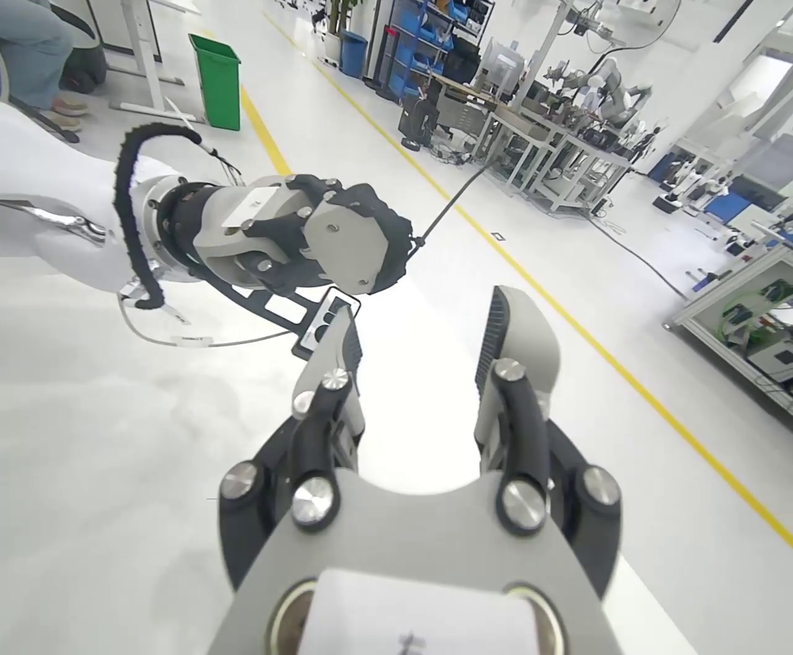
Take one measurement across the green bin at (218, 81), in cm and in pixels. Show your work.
Physical size ~ 26.4 cm
Edges: (200, 85), (239, 77)
Size in pixels = sqrt((239 - 200)**2 + (85 - 77)**2) = 40 px
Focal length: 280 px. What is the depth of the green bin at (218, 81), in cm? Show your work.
Distance from the camera = focal length * physical size / size in pixels = 280 * 26.4 / 40 = 184.8 cm
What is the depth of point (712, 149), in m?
5.091
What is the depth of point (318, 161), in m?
2.372
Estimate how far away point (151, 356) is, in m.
0.346
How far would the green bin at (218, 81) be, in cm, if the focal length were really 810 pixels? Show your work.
Distance from the camera = focal length * physical size / size in pixels = 810 * 26.4 / 40 = 534.6 cm
